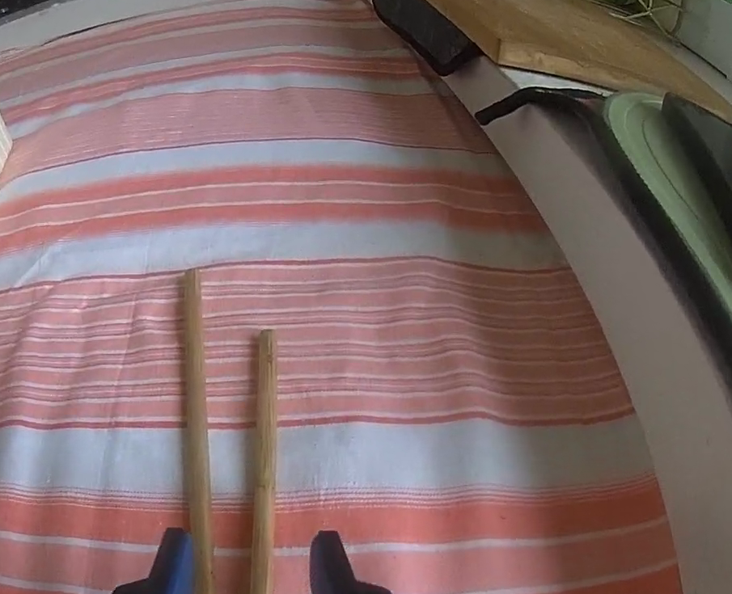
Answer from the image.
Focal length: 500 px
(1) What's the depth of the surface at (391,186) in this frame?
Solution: 27.1 centimetres
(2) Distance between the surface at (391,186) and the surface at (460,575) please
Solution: 19.9 centimetres
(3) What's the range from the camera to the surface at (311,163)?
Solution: 28.1 centimetres
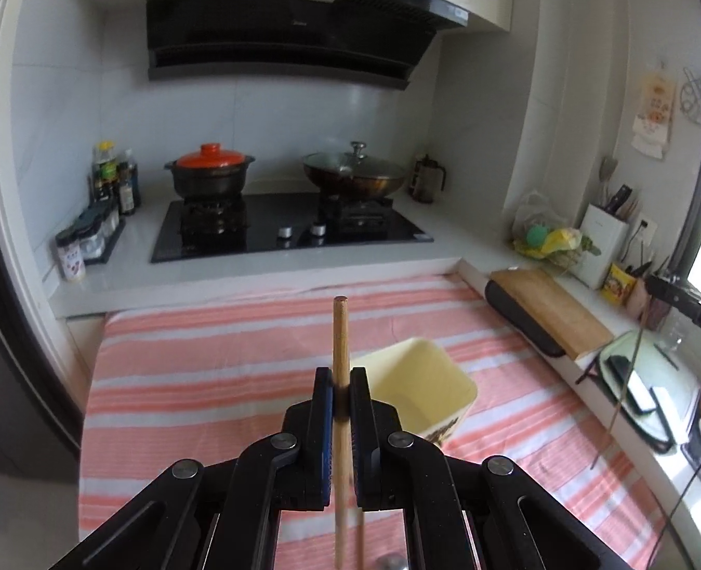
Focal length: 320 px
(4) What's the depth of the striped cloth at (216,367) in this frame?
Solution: 48.9 centimetres
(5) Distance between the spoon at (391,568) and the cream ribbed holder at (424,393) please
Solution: 25.5 centimetres
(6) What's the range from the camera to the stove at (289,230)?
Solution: 77.1 centimetres
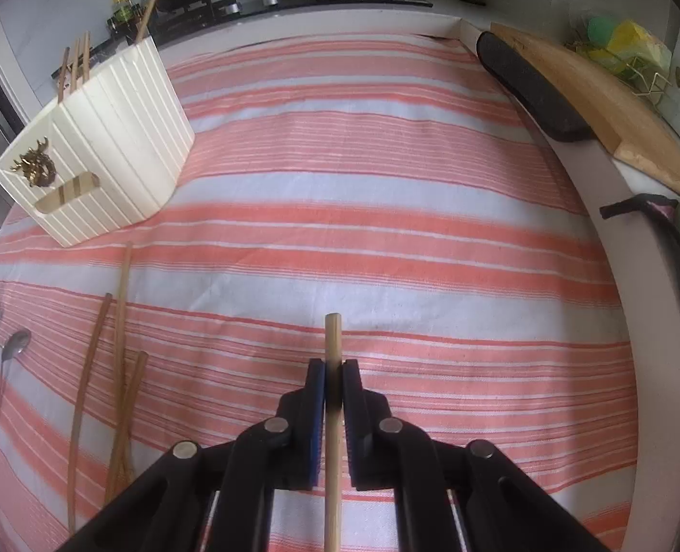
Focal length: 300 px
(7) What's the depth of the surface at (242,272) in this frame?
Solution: 16.5 centimetres
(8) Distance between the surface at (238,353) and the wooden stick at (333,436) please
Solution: 6.7 centimetres
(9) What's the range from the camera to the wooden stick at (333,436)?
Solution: 10.7 centimetres
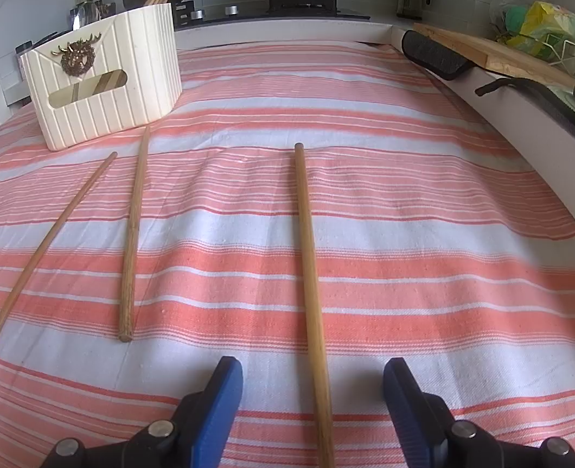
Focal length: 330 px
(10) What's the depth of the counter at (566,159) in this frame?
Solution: 17.0 centimetres
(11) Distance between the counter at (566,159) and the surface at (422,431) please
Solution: 21.9 centimetres
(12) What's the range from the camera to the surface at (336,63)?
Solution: 46.4 centimetres
